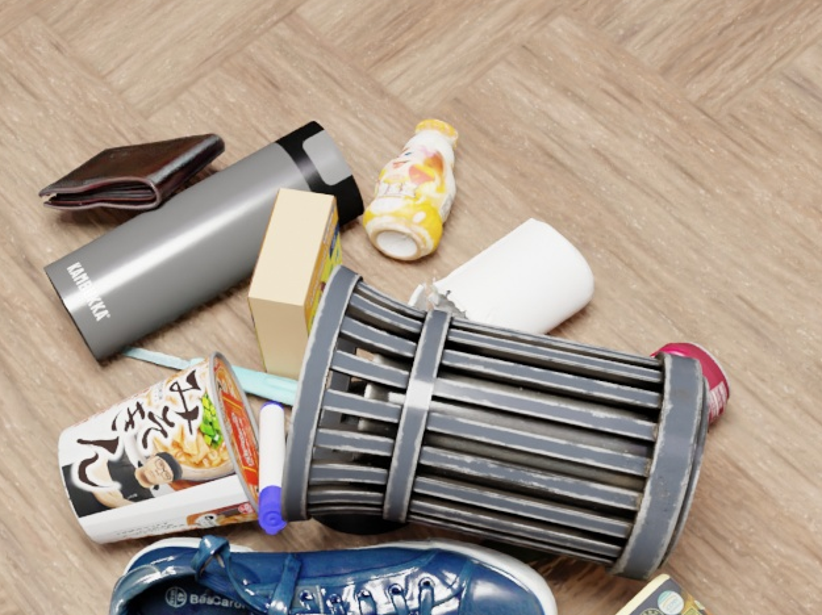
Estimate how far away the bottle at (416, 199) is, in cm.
93.7
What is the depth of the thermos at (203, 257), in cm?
92.8
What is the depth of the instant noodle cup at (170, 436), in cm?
84.8
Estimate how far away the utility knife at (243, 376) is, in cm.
91.6
